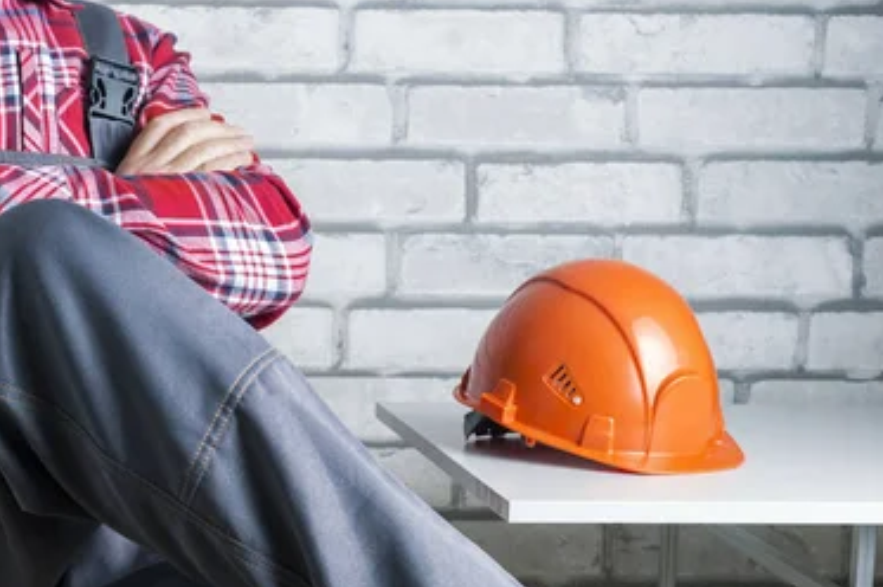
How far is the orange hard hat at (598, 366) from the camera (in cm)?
323.0
